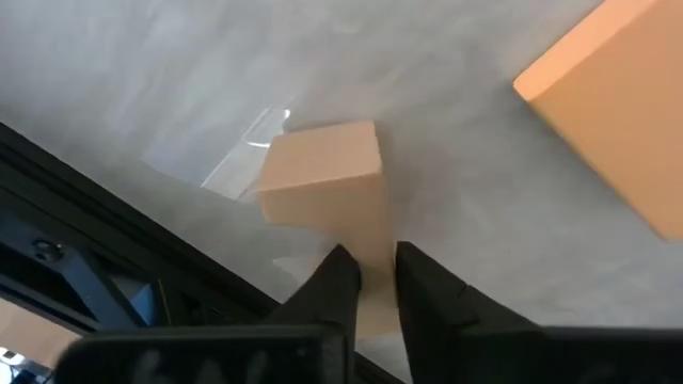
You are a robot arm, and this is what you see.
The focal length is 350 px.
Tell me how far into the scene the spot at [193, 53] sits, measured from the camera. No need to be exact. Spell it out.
ten centimetres

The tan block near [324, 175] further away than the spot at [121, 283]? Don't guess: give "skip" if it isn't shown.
no

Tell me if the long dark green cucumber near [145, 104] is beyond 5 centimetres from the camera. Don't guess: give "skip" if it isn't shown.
skip

